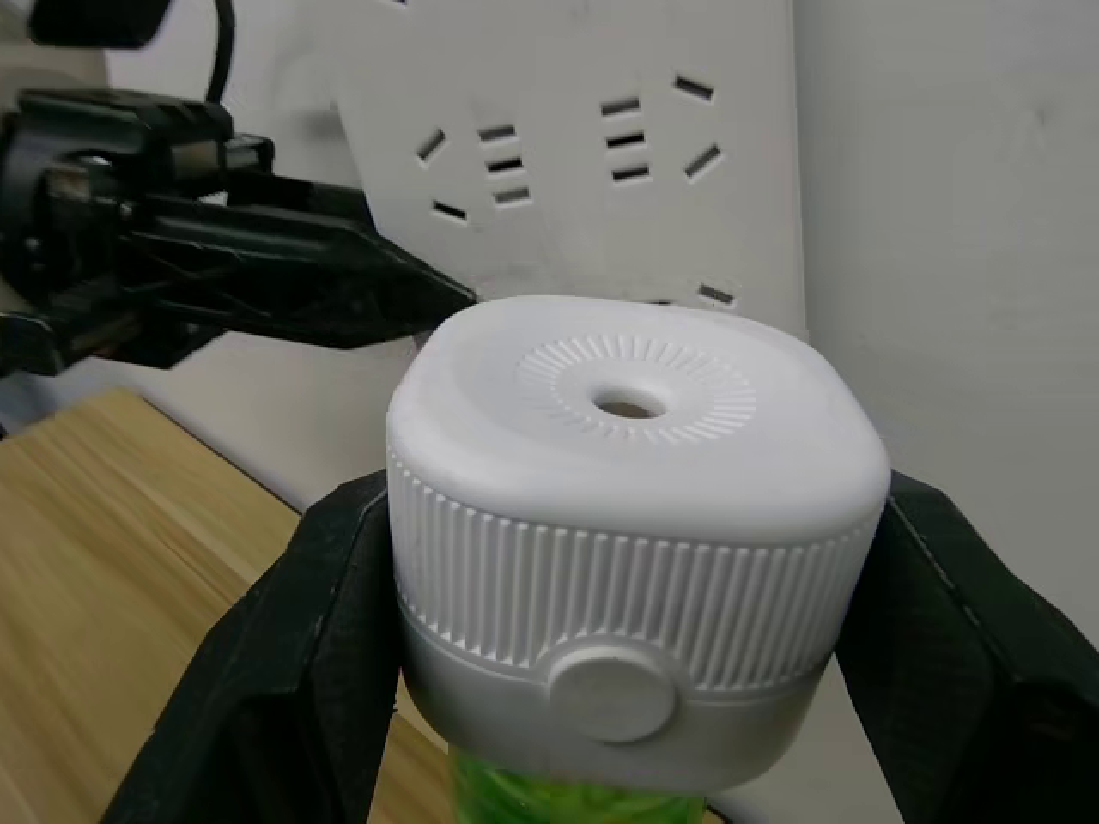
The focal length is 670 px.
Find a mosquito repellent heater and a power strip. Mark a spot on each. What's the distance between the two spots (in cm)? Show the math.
Mosquito repellent heater: pixel (634, 517), depth ≈ 6.2 cm
Power strip: pixel (584, 138), depth ≈ 13.2 cm
Gap in the image plane ≈ 6.4 cm
Depth gap = 13.2 - 6.2 = 7.0 cm
Total distance = sqrt(gap in the image plane^2 + depth gap^2) = sqrt(6.4^2 + 7.0^2) = 9.5 cm
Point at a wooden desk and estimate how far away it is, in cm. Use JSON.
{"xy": [103, 565], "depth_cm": 44.1}
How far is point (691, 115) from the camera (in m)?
0.129
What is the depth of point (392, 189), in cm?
13.9
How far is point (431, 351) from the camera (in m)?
0.087
